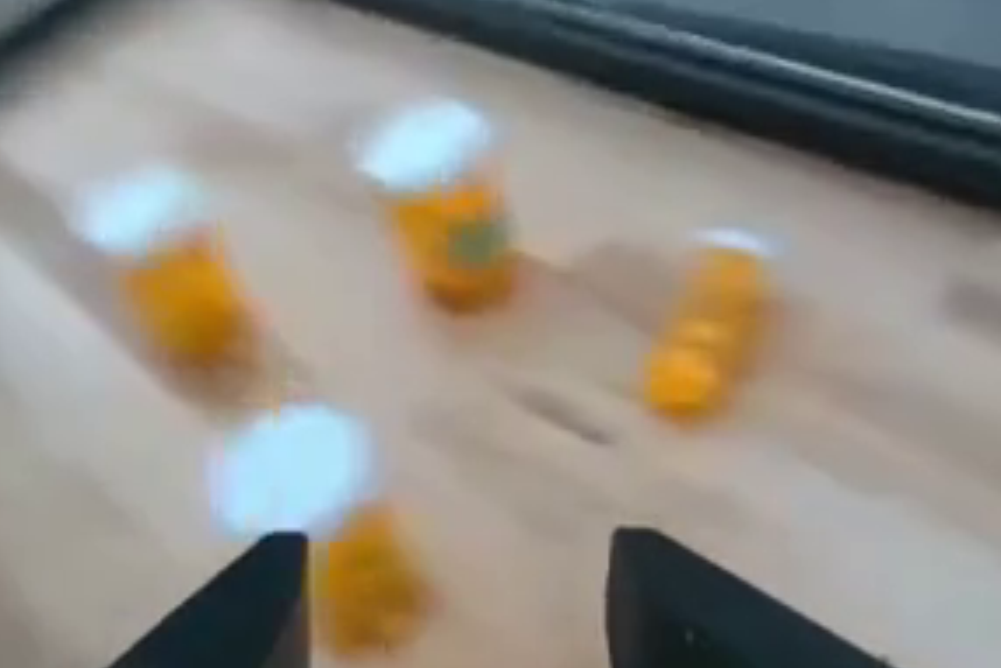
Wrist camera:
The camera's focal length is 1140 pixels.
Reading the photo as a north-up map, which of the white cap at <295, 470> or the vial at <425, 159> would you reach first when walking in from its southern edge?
The white cap.
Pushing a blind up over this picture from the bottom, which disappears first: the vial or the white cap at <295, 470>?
The white cap.
